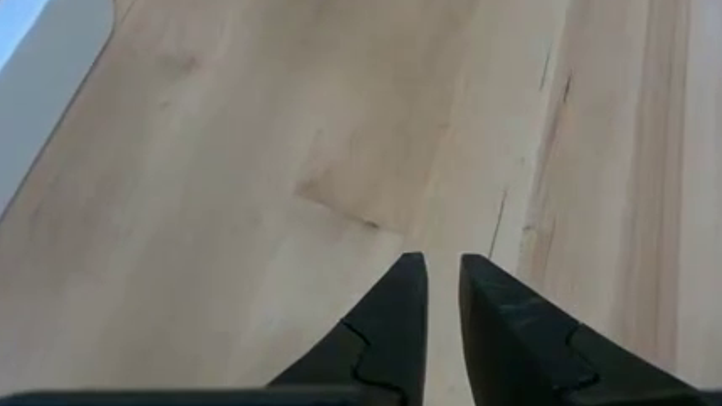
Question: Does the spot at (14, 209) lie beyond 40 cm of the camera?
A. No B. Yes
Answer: A. No

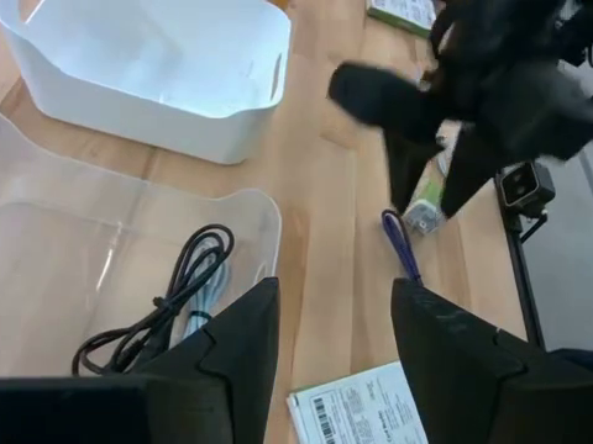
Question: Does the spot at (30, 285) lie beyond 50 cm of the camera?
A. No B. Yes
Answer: A. No

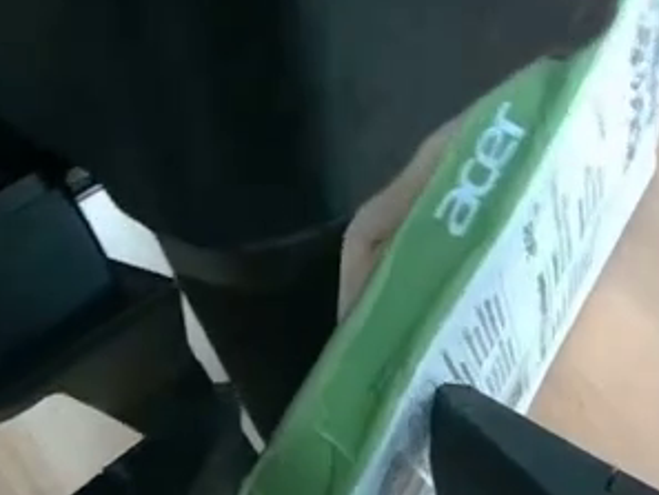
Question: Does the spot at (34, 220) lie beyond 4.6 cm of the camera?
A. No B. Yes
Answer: B. Yes

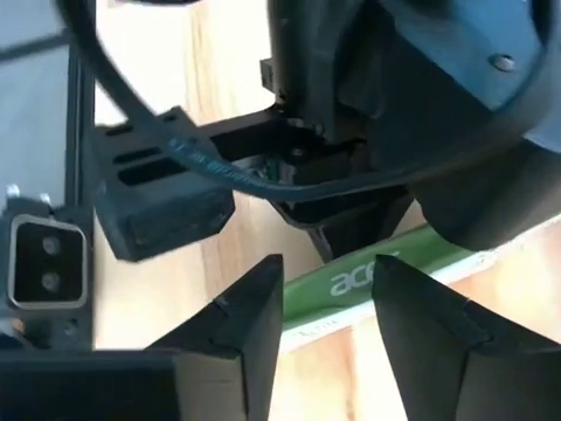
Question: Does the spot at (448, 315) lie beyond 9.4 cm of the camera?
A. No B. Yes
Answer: A. No

